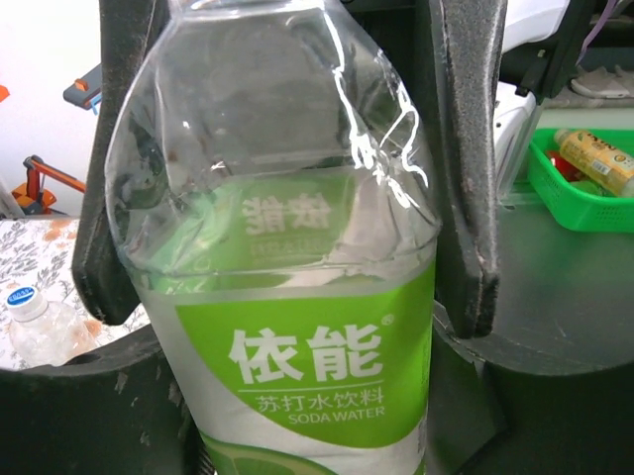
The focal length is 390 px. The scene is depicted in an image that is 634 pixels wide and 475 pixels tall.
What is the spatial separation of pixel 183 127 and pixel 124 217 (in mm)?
19

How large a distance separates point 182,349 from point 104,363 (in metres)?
0.015

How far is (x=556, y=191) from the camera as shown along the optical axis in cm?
71.3

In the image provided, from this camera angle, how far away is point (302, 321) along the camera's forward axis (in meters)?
0.063

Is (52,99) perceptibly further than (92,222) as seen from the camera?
Yes

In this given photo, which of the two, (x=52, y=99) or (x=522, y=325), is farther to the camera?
(x=52, y=99)

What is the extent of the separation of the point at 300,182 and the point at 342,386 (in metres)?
0.038

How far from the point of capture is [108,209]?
65 mm

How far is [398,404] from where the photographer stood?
0.255 ft

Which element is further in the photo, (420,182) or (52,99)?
(52,99)

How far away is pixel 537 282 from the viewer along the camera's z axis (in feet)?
2.036

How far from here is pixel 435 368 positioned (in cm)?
8.8

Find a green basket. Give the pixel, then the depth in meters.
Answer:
(582, 196), 0.659 meters

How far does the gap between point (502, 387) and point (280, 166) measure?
4.7cm

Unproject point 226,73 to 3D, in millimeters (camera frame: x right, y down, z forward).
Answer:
(-14, -26, 60)

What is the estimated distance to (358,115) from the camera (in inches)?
2.40

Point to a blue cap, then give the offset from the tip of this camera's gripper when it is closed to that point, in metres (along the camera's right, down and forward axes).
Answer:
[22, 296], offset (-0.297, 0.040, 0.241)

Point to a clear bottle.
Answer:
[45, 332]

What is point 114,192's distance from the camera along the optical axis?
6.5cm

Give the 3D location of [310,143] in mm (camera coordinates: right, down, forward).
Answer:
(0, -15, 61)
